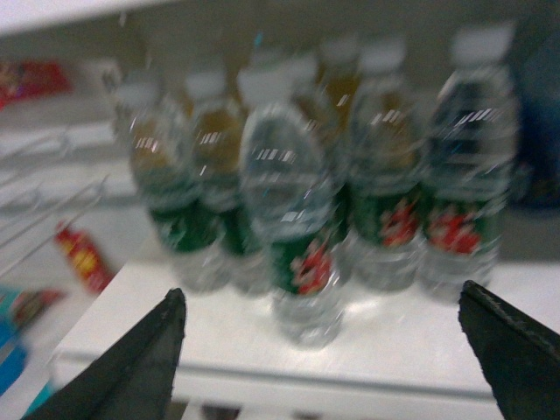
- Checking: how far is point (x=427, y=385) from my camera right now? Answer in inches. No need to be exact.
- 10 in
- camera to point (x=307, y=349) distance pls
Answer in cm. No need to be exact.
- 31 cm
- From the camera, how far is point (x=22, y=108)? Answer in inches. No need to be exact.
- 23 in
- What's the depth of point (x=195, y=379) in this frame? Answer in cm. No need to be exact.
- 31 cm
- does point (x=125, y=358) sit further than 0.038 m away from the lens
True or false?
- True
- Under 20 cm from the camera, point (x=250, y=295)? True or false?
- False
